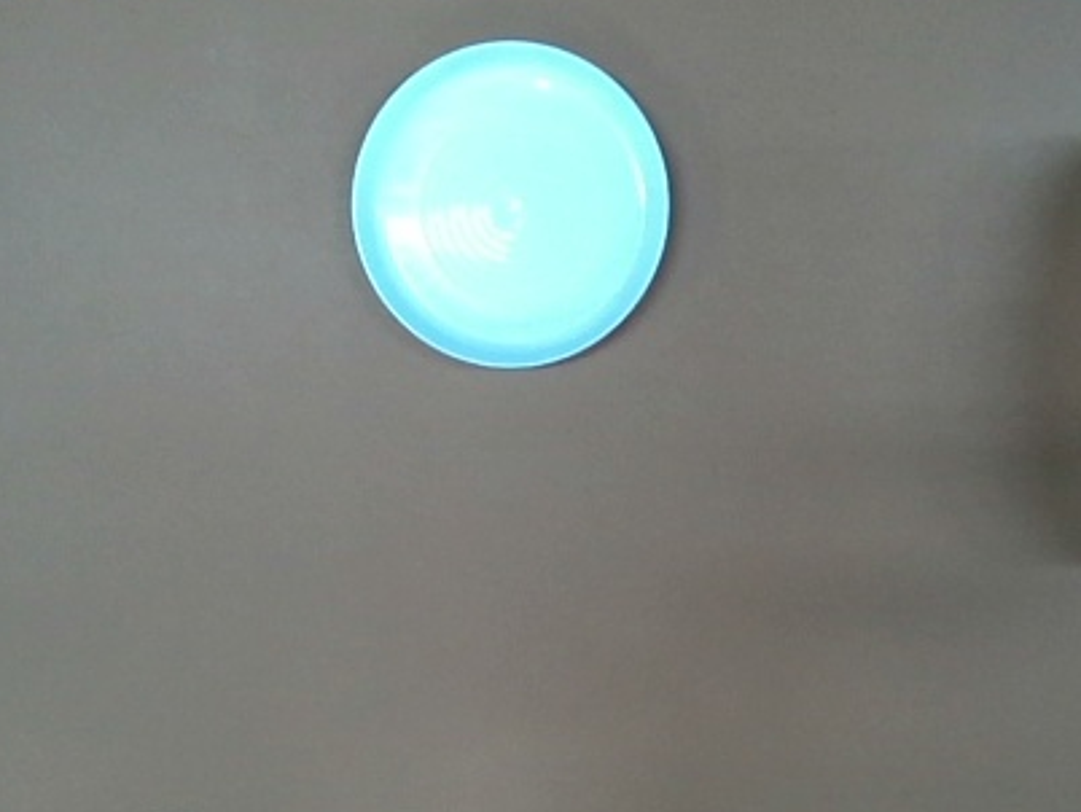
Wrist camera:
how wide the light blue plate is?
around 184 millimetres
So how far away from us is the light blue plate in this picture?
around 615 millimetres
